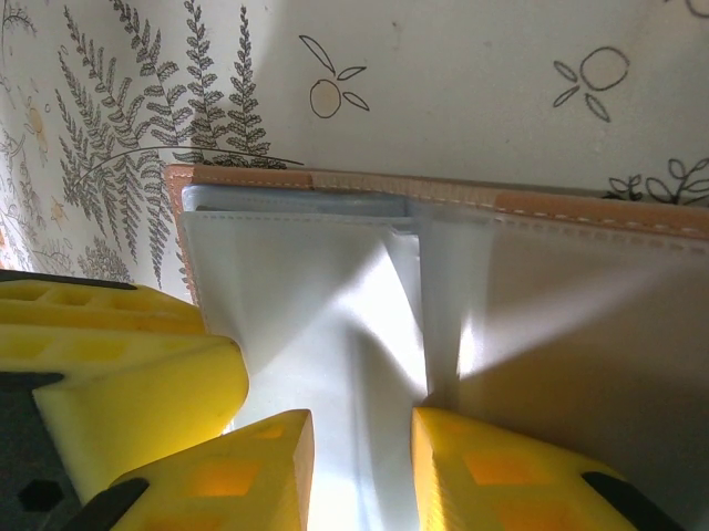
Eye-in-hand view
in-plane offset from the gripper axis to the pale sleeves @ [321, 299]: left: 10 mm, up: 20 mm
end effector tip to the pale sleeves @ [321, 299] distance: 31 mm
